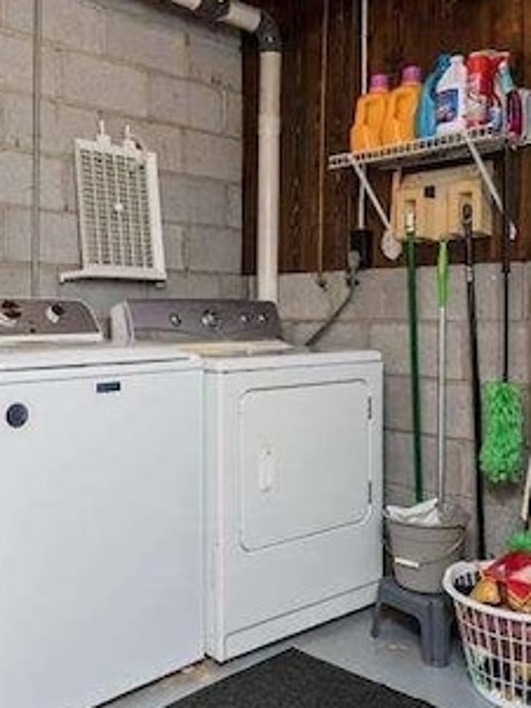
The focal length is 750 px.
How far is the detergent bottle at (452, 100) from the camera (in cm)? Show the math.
Edge pixels: (451, 55), (449, 135)
True size ≈ 26.3 cm
Size in pixels = √((451 - 449)² + (135 - 55)²) = 80 px
Distance from the camera = focal length × true size / size in pixels = 750 × 26.3 / 80 = 246.6 cm
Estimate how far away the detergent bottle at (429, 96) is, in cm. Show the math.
Edge pixels: (441, 54), (426, 139)
True size ≈ 29.3 cm
Size in pixels = √((441 - 426)² + (139 - 54)²) = 86 px
Distance from the camera = focal length × true size / size in pixels = 750 × 29.3 / 86 = 255.5 cm
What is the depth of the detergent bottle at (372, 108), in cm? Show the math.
Edge pixels: (375, 73), (366, 152)
True size ≈ 29.2 cm
Size in pixels = √((375 - 366)² + (152 - 73)²) = 80 px
Distance from the camera = focal length × true size / size in pixels = 750 × 29.2 / 80 = 273.8 cm
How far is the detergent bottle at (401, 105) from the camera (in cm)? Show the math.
Edge pixels: (408, 65), (397, 146)
True size ≈ 28.9 cm
Size in pixels = √((408 - 397)² + (146 - 65)²) = 82 px
Distance from the camera = focal length × true size / size in pixels = 750 × 28.9 / 82 = 264.3 cm
